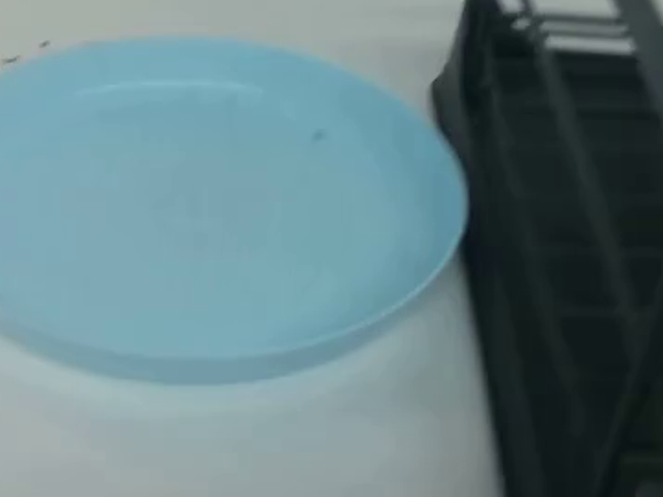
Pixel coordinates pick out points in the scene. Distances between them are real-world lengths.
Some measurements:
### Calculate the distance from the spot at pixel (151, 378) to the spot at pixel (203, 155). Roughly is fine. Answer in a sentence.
The vector from the spot at pixel (151, 378) to the spot at pixel (203, 155) has a length of 13 cm.

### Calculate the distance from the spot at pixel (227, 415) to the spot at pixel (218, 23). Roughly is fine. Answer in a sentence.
The vector from the spot at pixel (227, 415) to the spot at pixel (218, 23) has a length of 26 cm.

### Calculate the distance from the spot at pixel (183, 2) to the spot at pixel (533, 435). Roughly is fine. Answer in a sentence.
The vector from the spot at pixel (183, 2) to the spot at pixel (533, 435) has a length of 31 cm.

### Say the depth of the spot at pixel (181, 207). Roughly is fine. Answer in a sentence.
The spot at pixel (181, 207) appears at a camera distance of 41 cm.

